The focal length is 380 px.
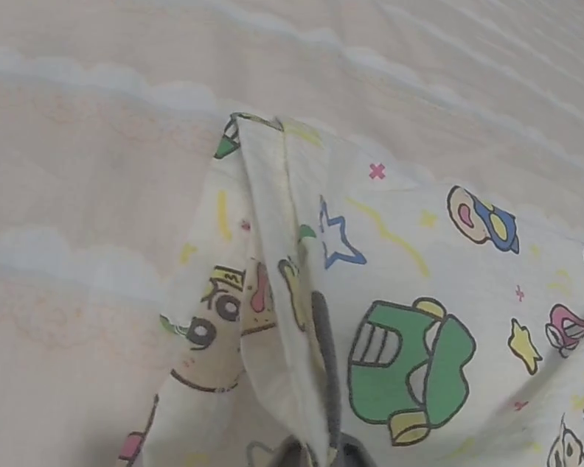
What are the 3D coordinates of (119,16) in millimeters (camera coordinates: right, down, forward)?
(-86, -106, 164)

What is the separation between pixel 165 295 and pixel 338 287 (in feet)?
0.180

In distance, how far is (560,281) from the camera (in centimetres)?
17.9

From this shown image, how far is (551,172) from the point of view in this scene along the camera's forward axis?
0.761 feet

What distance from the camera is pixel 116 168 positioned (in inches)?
5.13

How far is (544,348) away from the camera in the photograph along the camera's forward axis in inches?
5.51

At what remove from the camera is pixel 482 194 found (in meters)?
0.191

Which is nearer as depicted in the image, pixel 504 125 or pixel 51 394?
pixel 51 394

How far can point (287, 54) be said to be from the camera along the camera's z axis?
18.7cm

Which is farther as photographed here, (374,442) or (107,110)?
(107,110)

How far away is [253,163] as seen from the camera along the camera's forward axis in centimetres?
13.0

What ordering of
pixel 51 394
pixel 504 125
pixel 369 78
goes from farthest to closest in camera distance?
pixel 504 125, pixel 369 78, pixel 51 394

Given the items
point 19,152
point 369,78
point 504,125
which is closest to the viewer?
point 19,152

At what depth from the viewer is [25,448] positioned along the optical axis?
8.4 centimetres

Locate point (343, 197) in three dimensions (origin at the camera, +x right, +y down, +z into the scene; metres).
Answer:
(0.019, -0.013, 0.139)

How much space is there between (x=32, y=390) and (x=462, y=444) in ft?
0.435

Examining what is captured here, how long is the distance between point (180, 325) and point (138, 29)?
0.461 ft

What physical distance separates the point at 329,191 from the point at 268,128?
0.108 feet

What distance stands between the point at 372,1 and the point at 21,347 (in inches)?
11.21

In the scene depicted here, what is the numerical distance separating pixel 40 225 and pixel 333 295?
0.098 meters

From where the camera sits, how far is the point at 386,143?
0.180 m

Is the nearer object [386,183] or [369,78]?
[386,183]

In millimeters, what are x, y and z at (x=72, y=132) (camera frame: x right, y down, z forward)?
(-82, -38, 131)
